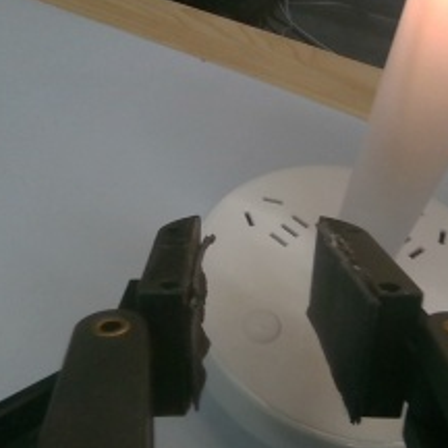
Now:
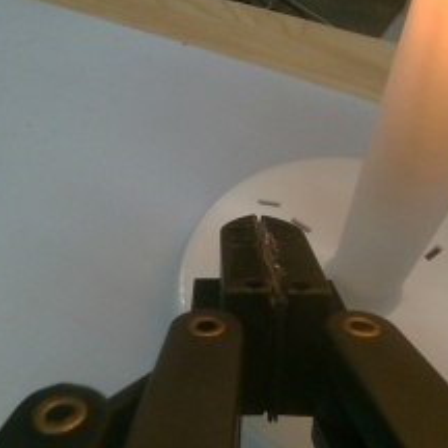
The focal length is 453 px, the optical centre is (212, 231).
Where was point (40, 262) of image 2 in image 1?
[60, 243]
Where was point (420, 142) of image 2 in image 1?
[401, 138]
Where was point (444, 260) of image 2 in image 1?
[426, 259]
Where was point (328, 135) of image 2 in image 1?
[330, 150]
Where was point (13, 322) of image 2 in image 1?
[32, 293]
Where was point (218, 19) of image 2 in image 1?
[235, 41]
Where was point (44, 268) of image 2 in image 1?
[63, 248]
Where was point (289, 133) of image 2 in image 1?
[294, 146]
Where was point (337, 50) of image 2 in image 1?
[342, 77]
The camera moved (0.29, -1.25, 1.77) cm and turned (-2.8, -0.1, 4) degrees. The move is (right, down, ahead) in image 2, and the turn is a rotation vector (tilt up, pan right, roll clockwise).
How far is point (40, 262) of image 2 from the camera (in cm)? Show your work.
Same point in image 1: (60, 243)
Lens distortion: small
With the camera's turn undone = (60, 243) rotated by (2.8, 0.1, -4) degrees = (61, 231)
Shift in y = 231 - 262 = -31 px
Pixels from centre = 231 - 231 = 0 px
Depth = (focal length * move down - pixels from centre * move ahead) / shift = (453 * (-1.25) - 0 * 1.77) / (-31) = (-566.25 - 0) / (-31) = -566.25 / (-31) = 18.3 cm
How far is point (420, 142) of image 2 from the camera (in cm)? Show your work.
Same point in image 1: (401, 138)
Lens distortion: small
With the camera's turn undone = (401, 138) rotated by (2.8, 0.1, -4) degrees = (396, 101)
Shift in y = 101 - 142 = -41 px
Pixels from centre = 101 - 231 = -130 px
Depth = (focal length * move down - pixels from centre * move ahead) / shift = (453 * (-1.25) - (-130) * 1.77) / (-41) = (-566.25 - (-230.1)) / (-41) = -336.15 / (-41) = 8.2 cm
